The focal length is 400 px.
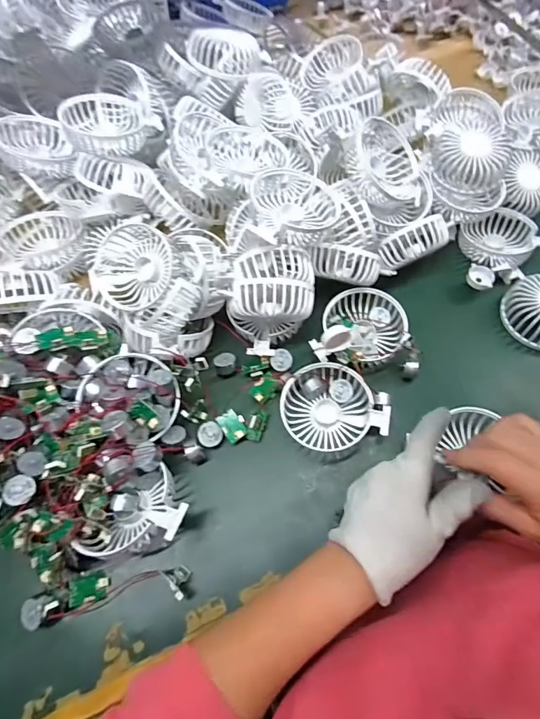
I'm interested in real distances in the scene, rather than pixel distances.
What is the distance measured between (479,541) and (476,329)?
245mm

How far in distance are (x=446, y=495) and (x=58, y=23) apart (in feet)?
2.620

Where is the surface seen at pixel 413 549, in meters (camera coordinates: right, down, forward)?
(0.097, 0.125, 0.277)

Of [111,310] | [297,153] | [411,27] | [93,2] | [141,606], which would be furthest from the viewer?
[411,27]

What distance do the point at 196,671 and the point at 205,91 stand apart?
0.574 meters

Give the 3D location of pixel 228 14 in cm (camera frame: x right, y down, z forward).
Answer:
(-7.6, -64.0, 69.4)

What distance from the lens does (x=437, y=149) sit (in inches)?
16.93

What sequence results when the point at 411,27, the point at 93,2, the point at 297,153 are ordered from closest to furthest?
the point at 297,153, the point at 93,2, the point at 411,27

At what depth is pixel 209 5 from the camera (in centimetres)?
68.6

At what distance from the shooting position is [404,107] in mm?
541

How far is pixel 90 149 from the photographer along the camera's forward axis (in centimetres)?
44.2

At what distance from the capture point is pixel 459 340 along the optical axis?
528 millimetres

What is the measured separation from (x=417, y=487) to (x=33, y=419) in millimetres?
332

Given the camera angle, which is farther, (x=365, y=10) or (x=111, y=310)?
(x=365, y=10)

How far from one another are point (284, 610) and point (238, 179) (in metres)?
0.374

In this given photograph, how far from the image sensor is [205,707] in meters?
0.272

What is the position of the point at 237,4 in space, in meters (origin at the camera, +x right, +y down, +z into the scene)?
(-0.061, -0.655, 0.687)

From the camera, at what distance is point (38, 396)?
378mm

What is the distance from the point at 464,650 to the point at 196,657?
0.172 m

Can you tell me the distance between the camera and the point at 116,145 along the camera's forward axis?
0.436 m

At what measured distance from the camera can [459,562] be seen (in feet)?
1.273

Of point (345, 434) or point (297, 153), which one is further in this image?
point (297, 153)

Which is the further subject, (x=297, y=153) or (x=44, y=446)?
(x=297, y=153)
